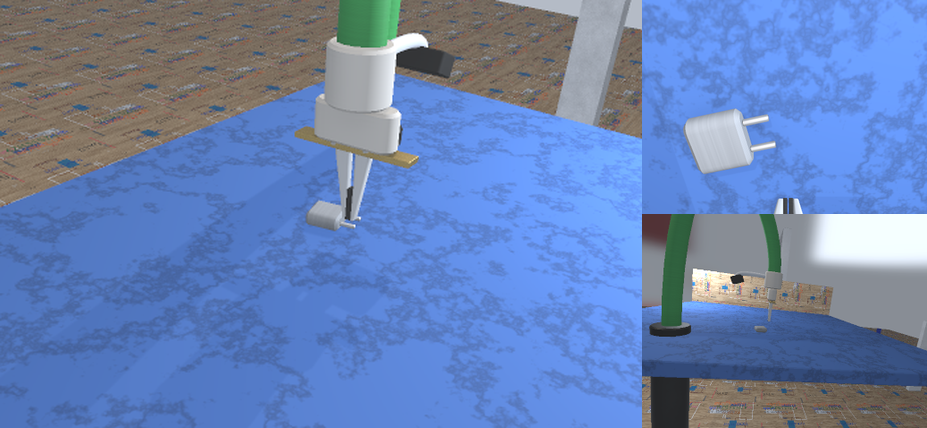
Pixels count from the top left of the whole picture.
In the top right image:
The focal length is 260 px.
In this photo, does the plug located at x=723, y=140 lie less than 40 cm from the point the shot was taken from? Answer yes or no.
yes

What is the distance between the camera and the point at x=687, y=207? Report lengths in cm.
The point at x=687, y=207 sits about 19.4 cm away.

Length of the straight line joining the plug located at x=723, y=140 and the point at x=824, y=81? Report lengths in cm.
About 7.0 cm.

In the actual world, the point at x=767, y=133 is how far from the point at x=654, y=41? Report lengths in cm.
My estimate is 8.7 cm.

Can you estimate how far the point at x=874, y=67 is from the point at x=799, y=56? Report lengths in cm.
Just about 4.6 cm.

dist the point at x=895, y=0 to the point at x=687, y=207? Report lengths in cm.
I'd say 19.5 cm.

